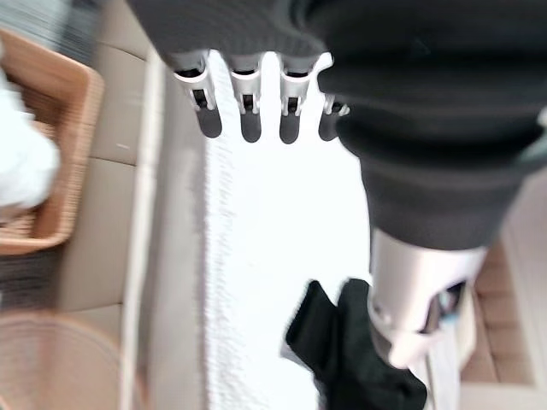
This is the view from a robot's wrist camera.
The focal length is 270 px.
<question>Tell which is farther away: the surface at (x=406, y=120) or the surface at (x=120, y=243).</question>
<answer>The surface at (x=120, y=243).</answer>
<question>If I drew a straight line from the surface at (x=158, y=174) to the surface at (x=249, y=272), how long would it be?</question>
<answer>9.5 in.</answer>
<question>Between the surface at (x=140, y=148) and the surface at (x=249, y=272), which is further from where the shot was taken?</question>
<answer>The surface at (x=140, y=148).</answer>
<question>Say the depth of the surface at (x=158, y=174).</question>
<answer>17.9 in.</answer>
